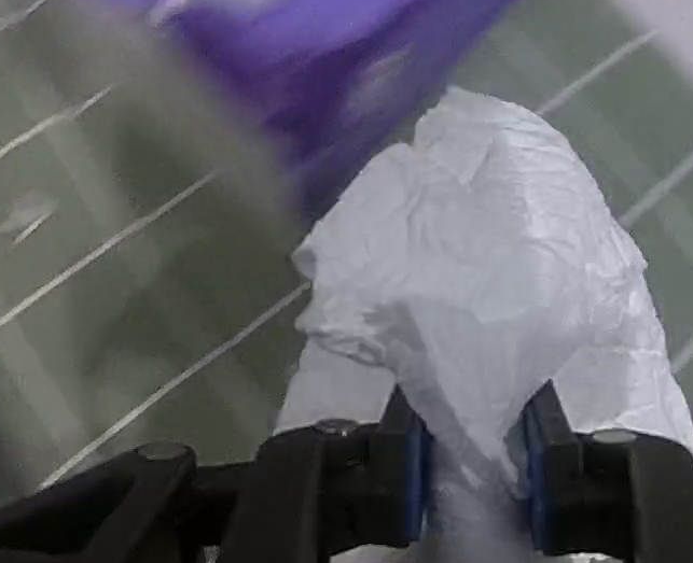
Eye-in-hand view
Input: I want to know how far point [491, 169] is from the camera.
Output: approximately 5.6 inches
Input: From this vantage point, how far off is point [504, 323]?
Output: approximately 4.9 inches
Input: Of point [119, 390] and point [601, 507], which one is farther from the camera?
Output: point [119, 390]
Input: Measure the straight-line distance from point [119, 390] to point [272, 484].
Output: approximately 6.2 inches
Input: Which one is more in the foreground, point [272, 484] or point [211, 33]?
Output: point [272, 484]
